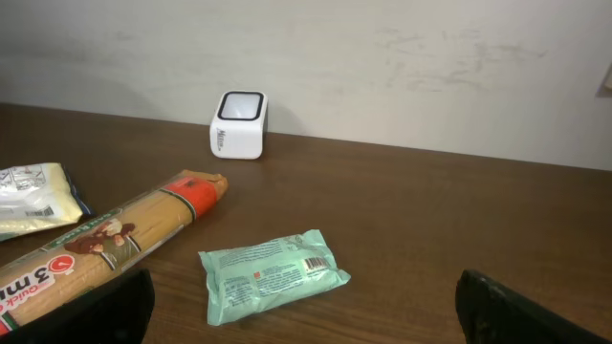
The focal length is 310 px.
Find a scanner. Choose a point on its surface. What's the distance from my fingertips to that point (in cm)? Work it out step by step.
Where the fingertips would meet: pixel (302, 284), depth ~ 9.5 cm
Scanner: pixel (239, 124), depth ~ 52.7 cm
Forward = object depth - fingertip depth = 52.7 - 9.5 = 43.2 cm
Right of the fingertips ~ -10.8 cm
Down from the fingertips ~ -11.3 cm
Distance = sqrt(forward**2 + right**2 + down**2) = sqrt(43.2**2 + (-10.8)**2 + (-11.3)**2) = 45.9 cm
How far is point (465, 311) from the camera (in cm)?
8.9
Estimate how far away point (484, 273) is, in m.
0.331
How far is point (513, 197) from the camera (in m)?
0.466
